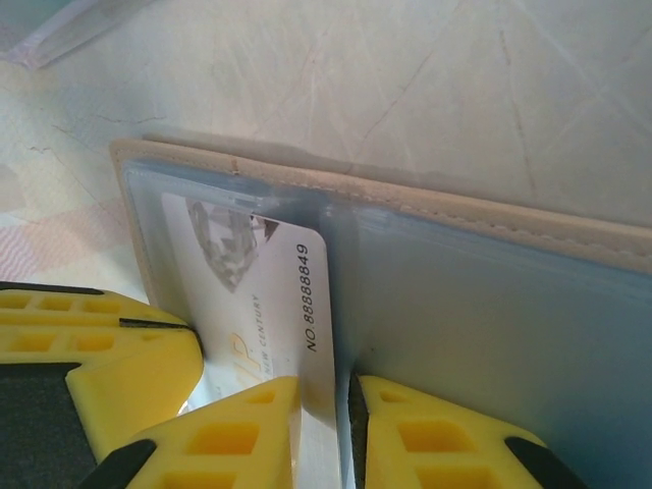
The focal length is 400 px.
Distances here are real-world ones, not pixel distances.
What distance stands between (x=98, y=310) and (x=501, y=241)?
11.7 centimetres

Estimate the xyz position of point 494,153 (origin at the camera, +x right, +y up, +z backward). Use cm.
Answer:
(2.6, 1.4, -5.9)

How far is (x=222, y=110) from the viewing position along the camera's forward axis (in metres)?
0.095

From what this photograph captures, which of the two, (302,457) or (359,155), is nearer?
(359,155)

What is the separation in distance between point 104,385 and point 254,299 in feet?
0.130

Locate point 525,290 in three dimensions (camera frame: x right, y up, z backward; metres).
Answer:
(0.033, -0.007, -0.064)

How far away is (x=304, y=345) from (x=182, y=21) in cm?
8.3

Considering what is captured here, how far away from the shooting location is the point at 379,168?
7.3 cm

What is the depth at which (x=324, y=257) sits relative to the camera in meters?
0.085

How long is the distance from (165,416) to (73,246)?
0.139 meters

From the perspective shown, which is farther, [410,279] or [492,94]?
[410,279]

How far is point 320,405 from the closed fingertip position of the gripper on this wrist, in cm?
1.5

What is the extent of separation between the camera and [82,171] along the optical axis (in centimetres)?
16.4

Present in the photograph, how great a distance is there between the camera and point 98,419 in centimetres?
8.8

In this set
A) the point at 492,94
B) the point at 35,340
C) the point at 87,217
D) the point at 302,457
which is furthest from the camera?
the point at 87,217

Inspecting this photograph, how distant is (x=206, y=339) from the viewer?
13.3cm

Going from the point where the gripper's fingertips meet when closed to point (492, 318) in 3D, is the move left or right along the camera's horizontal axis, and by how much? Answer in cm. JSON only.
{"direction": "right", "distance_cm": 2.8}

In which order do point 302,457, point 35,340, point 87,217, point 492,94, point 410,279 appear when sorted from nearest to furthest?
point 492,94 < point 410,279 < point 35,340 < point 302,457 < point 87,217

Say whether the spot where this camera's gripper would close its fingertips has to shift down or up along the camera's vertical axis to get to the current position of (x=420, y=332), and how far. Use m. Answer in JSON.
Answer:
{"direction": "up", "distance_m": 0.018}

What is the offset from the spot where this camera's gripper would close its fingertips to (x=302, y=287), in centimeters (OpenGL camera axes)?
(-0.6, 2.5, -0.1)

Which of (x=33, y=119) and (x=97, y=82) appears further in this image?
(x=33, y=119)

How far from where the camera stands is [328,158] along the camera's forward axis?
0.080 metres

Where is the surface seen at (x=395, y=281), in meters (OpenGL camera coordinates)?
(0.015, -0.007, -0.080)

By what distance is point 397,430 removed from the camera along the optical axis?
0.067 m

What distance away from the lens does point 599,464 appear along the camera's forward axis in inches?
2.60

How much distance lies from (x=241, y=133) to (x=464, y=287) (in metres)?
0.060

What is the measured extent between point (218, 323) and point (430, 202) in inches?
3.20
